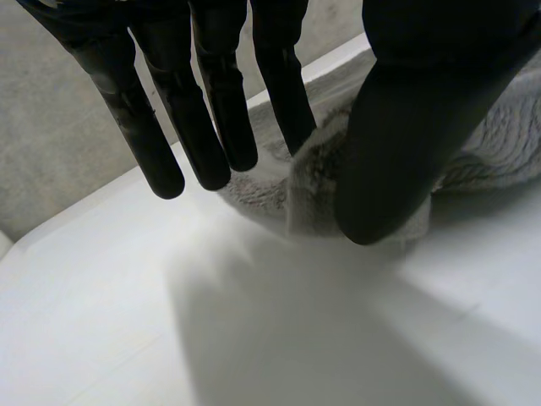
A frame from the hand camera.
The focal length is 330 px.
Q1. Need depth of pixel x=90, y=147 from the camera.
A1. Approximately 60.4 centimeters

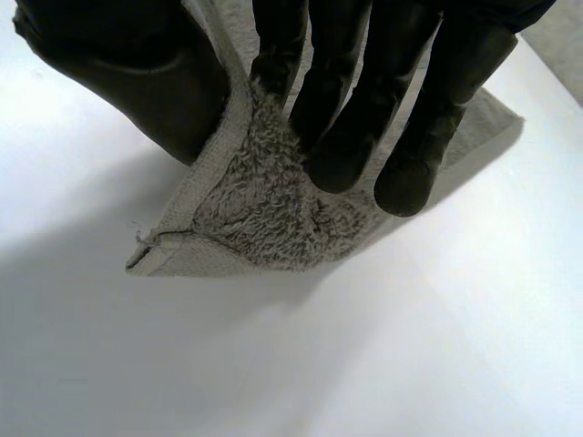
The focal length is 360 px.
Q2. Need depth of pixel x=524, y=116 from the camera.
A2. Approximately 48.6 centimeters

